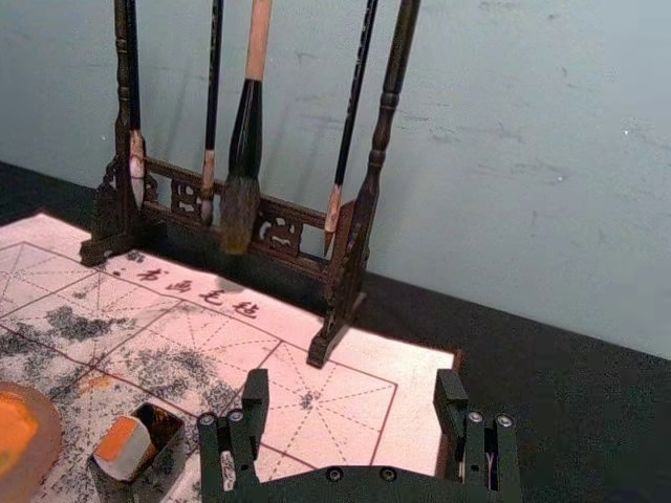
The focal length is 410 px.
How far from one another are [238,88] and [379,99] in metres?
0.16

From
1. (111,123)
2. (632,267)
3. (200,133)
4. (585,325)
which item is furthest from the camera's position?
(111,123)

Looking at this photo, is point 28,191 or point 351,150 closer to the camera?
point 351,150

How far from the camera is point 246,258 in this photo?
0.46 metres

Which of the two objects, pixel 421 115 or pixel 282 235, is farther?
pixel 421 115

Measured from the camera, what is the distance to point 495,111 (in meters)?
0.39

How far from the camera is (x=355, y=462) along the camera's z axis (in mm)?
255

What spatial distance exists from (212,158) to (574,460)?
35.5cm

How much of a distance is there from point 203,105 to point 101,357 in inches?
12.14

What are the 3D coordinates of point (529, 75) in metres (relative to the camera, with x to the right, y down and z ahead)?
(0.178, -0.159, 0.370)

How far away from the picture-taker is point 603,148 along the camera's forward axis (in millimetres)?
371

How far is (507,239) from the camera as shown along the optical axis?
424 mm

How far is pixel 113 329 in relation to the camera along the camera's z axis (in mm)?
328

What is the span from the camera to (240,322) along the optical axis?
1.166 feet

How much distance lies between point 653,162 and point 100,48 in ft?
1.99

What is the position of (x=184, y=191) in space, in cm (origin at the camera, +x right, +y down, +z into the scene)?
(-14.0, -5.7, 38.7)

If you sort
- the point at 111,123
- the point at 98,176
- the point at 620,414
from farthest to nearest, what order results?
the point at 98,176, the point at 111,123, the point at 620,414

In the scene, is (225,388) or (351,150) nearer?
(225,388)

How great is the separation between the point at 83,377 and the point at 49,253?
19.0 cm

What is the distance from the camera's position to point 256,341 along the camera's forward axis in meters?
0.34

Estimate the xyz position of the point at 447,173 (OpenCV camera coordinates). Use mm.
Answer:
(116, -80, 421)

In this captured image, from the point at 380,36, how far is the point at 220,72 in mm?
182

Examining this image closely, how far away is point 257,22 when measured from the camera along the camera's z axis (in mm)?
279
